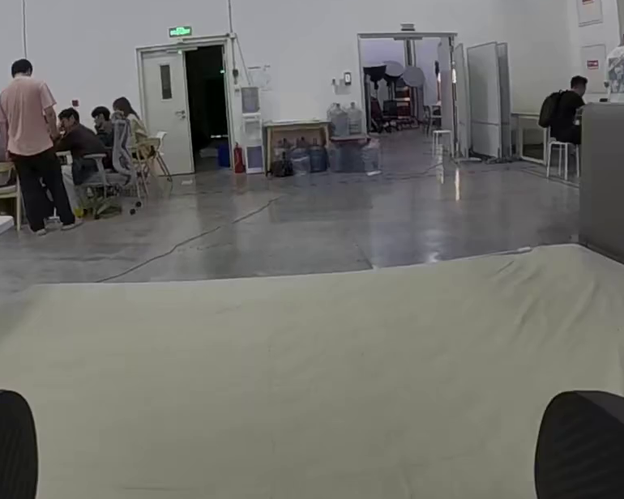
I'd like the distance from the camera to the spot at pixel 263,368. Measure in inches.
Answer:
38.4
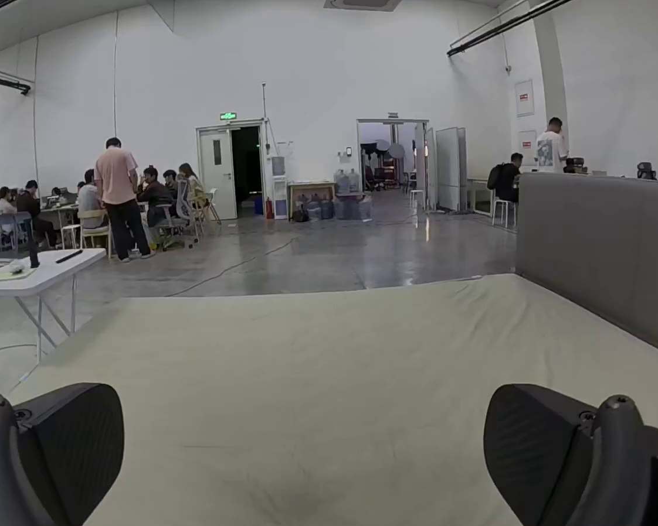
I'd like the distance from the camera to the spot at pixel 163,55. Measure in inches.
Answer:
223.3
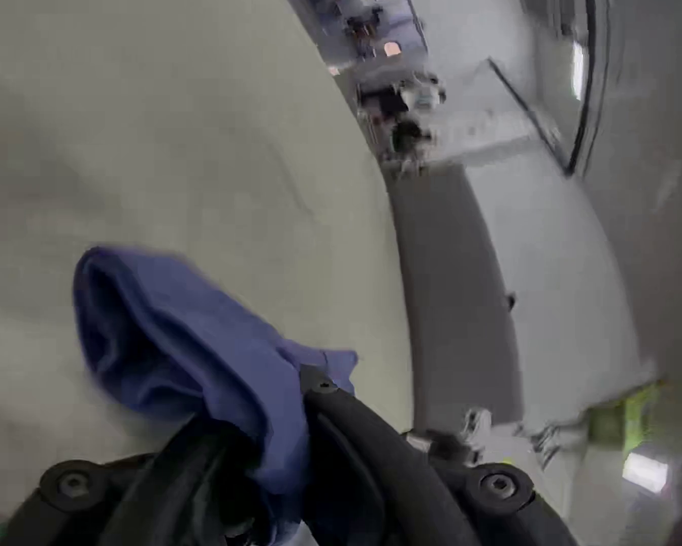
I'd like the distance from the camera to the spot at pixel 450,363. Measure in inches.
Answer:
47.7
